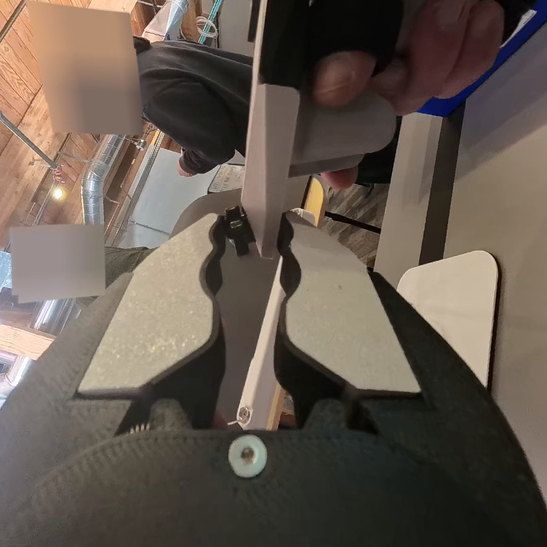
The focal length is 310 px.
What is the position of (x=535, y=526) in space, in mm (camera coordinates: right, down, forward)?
(38, 36, 53)

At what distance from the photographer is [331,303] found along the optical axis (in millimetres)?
85

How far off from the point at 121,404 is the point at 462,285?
13.26 inches

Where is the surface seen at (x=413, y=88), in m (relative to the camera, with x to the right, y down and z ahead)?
(0.064, -0.087, 0.140)

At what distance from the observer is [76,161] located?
3.726 meters

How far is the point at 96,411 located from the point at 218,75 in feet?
3.894

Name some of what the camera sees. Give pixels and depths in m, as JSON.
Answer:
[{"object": "screw", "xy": [236, 228], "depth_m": 0.128}]

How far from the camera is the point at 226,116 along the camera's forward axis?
3.342 feet

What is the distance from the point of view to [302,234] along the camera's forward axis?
0.362 feet

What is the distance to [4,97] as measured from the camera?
2.424m

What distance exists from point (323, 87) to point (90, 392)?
11.5 centimetres

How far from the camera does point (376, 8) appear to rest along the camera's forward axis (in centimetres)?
9.8

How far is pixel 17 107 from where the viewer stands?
2.586 m

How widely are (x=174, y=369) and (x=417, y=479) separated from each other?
4.6 centimetres

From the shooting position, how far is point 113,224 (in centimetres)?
417.9
